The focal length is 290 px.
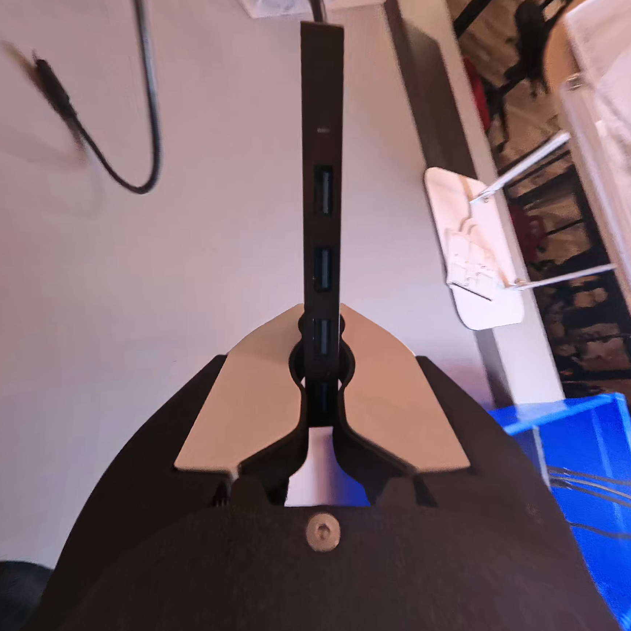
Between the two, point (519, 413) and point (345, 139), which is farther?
point (345, 139)

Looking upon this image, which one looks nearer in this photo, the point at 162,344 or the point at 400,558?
the point at 400,558

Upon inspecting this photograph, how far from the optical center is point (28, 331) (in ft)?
0.535

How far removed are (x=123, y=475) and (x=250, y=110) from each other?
12.01 inches

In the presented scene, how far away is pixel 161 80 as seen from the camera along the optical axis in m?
0.238

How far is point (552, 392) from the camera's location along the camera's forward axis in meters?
0.439

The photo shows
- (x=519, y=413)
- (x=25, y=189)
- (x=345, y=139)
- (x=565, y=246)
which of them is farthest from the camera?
(x=565, y=246)

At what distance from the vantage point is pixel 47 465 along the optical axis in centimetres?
15.3

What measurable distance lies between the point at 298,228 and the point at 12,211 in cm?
18.5

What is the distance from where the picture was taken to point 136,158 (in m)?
0.214

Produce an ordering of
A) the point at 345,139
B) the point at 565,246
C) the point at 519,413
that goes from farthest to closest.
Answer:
the point at 565,246 > the point at 345,139 > the point at 519,413

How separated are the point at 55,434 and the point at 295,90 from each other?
34.9cm

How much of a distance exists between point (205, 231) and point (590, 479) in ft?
1.546

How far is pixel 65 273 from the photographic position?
17.7cm

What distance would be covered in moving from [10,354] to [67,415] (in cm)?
4.2

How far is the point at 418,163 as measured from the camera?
39.4 cm

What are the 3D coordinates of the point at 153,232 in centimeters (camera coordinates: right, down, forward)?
(-11.0, -5.6, 20.7)

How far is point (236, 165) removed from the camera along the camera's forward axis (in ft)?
0.832

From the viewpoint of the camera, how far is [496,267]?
1.347 feet

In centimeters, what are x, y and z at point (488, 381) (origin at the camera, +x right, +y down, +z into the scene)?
(22.1, 8.4, 36.3)

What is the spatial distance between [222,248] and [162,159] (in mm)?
75

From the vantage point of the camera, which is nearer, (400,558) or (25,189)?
(400,558)

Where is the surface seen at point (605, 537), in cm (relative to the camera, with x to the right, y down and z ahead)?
(31.7, 24.2, 30.1)
